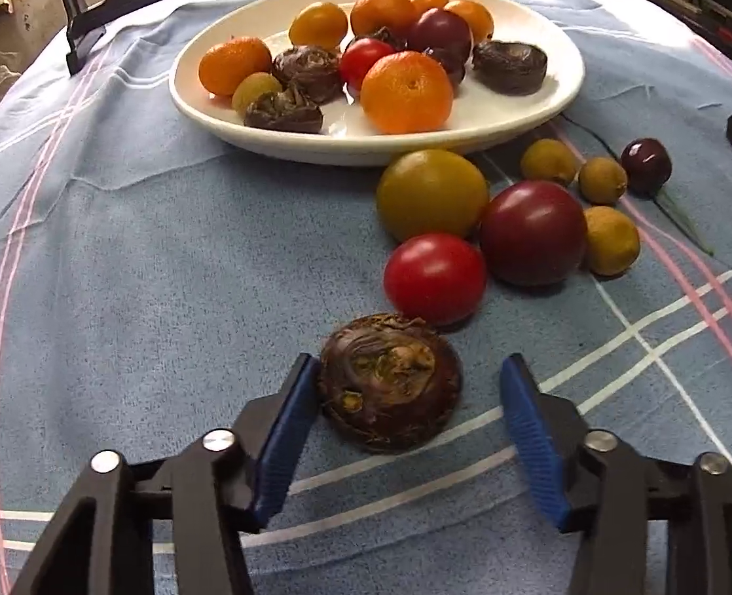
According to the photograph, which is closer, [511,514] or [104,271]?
[511,514]

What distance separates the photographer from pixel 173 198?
0.180 m

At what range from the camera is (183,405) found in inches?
4.90

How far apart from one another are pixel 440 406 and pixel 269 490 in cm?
5.3

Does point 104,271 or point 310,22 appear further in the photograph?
point 310,22

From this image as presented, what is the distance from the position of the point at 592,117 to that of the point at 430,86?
119 millimetres

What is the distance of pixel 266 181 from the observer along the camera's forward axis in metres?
0.179

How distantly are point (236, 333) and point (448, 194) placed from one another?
0.291 feet

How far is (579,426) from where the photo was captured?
0.078 m

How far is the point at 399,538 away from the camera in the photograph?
0.099m

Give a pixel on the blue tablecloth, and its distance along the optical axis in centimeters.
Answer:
(108, 292), 15.0 centimeters

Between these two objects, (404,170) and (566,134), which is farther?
(566,134)

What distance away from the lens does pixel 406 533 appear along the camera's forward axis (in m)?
0.100

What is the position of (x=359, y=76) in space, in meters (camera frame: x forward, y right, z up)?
(0.187, -0.006, 0.114)

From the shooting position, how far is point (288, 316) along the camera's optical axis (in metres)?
0.142

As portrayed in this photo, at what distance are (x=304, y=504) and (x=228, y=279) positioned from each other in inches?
3.45

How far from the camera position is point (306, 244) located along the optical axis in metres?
0.161

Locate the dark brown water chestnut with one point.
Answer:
[391, 382]

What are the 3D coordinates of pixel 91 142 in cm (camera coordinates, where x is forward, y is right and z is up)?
(19.9, -17.8, 9.2)
